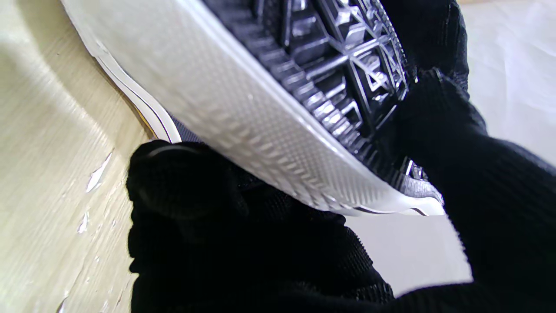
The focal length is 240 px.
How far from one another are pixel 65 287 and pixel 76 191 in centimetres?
6.4

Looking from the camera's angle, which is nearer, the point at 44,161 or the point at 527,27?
the point at 44,161

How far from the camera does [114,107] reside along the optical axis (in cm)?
20.0

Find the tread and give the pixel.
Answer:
(347, 56)

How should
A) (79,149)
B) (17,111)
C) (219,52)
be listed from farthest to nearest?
1. (79,149)
2. (17,111)
3. (219,52)

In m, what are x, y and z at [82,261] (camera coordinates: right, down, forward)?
(-0.147, 0.078, 0.171)

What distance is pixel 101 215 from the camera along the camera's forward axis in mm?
187

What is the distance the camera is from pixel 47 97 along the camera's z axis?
5.78 inches

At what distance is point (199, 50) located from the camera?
48 millimetres

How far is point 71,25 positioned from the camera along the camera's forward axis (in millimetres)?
161

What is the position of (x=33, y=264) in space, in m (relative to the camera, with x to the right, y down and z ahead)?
(-0.151, 0.066, 0.140)

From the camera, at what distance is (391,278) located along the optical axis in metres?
0.443

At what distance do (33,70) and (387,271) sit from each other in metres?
0.540

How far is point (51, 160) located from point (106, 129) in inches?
1.90

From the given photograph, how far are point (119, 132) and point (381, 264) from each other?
0.476m

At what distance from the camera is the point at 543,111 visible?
1.751 ft

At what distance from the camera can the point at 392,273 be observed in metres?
0.448

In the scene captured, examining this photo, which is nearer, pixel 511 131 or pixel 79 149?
pixel 79 149
